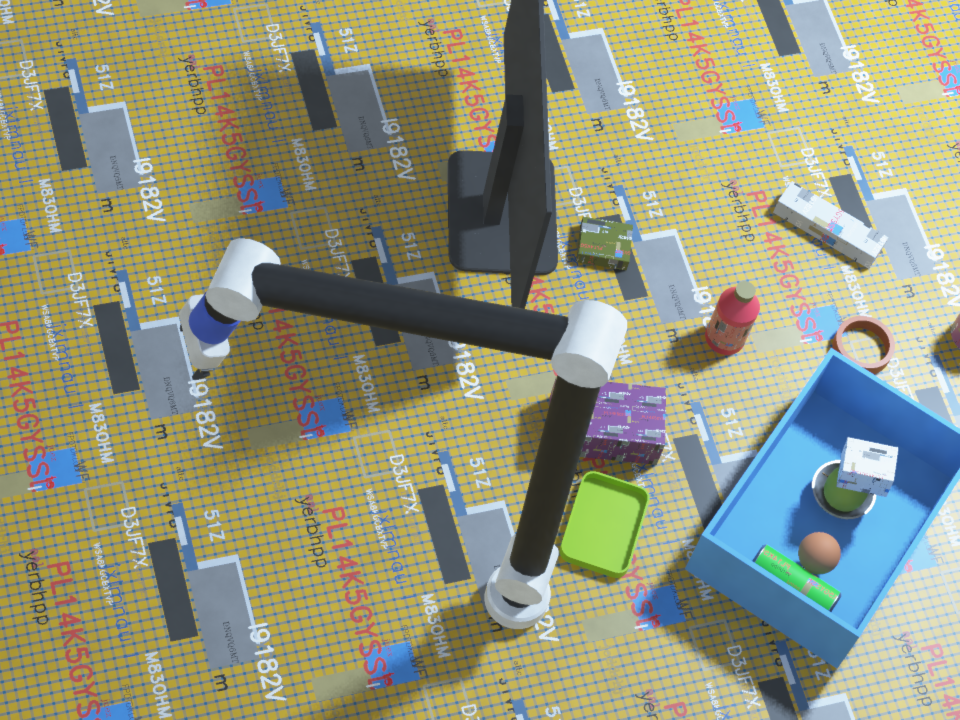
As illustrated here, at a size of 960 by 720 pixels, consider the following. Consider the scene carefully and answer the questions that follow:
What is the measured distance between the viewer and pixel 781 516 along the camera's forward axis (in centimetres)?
345.5

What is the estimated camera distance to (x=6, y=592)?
325.0cm

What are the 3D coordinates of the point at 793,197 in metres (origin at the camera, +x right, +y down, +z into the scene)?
(0.496, -0.257, 3.696)

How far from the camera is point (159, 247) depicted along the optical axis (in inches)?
139.71

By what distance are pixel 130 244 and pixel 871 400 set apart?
3.745ft

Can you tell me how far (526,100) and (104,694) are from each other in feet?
3.399

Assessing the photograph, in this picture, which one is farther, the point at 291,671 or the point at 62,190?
the point at 62,190

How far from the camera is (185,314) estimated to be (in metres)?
2.984

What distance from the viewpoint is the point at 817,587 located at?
3.347 meters

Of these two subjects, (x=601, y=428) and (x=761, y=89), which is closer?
(x=601, y=428)

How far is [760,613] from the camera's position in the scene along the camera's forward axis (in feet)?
11.033

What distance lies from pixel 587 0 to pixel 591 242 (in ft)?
1.609

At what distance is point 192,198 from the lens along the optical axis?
11.805 feet

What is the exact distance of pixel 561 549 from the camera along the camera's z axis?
337.2 cm

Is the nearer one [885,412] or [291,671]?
[291,671]

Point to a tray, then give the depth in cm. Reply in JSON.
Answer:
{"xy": [604, 524], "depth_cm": 341.3}

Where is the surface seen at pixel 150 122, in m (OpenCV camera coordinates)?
(-0.516, -0.372, 3.656)

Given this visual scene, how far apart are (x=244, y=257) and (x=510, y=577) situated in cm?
64.3
